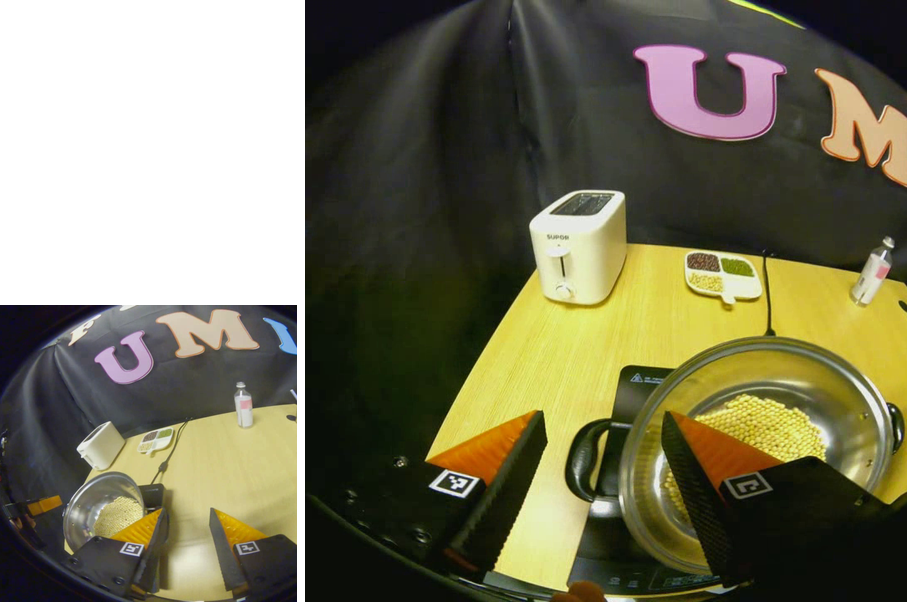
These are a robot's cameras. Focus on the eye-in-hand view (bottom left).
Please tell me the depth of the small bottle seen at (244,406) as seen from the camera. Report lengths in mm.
~339 millimeters
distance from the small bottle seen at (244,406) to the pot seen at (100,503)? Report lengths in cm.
~58.9 centimeters
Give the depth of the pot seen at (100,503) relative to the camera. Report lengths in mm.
~363 millimeters
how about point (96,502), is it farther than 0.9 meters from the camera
No
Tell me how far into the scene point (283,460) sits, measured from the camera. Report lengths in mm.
~219 millimeters
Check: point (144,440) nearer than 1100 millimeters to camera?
Yes
